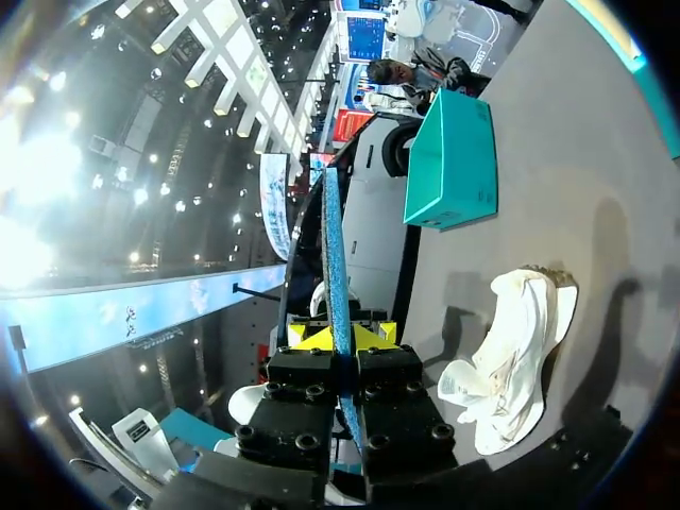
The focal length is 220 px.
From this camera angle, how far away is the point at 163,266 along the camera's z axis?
4175 mm

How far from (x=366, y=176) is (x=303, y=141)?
5320mm

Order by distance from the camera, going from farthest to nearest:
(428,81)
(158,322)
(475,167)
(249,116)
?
(249,116) → (158,322) → (428,81) → (475,167)

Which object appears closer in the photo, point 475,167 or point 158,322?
point 475,167

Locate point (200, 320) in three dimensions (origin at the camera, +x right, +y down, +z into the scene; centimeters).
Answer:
(-416.7, 217.8, 525.9)

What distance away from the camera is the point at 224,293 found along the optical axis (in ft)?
19.649

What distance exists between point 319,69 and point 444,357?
359.92 inches

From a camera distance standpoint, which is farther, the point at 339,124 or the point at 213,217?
the point at 339,124

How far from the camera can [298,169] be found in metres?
6.912

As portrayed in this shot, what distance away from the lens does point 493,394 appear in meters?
0.173

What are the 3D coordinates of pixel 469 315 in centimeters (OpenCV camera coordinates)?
(29.3, 16.6, 45.6)

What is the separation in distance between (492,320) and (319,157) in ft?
22.771

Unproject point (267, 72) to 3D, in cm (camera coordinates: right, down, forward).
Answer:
(-258.7, -571.7, 555.4)

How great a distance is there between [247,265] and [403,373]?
24.896 ft

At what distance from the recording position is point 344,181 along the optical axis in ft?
9.118

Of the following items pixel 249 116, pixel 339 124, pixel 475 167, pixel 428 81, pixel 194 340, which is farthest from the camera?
pixel 339 124

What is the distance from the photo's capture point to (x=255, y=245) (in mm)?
6994

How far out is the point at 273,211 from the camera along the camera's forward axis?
651.6cm

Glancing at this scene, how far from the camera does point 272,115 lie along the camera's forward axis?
6.461 meters

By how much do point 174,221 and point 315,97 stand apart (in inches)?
247.65

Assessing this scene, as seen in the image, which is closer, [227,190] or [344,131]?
[227,190]

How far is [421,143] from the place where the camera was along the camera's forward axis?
705mm

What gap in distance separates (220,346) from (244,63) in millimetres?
8917
